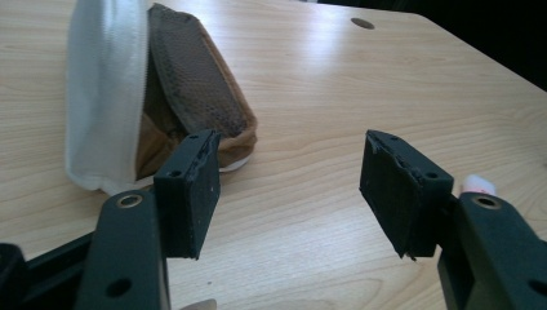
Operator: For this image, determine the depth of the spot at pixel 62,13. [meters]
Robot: It's about 0.325 m away.
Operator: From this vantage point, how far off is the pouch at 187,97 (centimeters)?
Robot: Close to 18.7 cm.
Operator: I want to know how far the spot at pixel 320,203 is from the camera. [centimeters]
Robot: 21.6 cm or so.
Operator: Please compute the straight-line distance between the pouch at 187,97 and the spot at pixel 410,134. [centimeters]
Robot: It comes to 24.3 cm.
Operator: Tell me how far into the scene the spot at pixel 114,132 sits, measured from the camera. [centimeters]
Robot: Depth: 13.7 cm.
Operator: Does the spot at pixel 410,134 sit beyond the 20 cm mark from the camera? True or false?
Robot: True.
